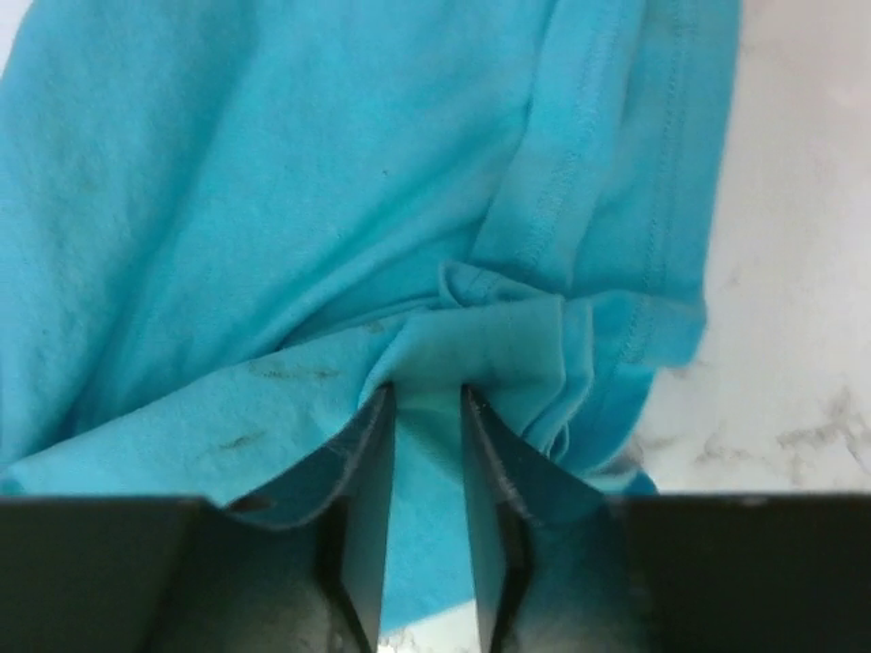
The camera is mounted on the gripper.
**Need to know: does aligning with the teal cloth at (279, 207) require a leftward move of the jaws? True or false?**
true

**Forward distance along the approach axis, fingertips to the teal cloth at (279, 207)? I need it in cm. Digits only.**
4.4

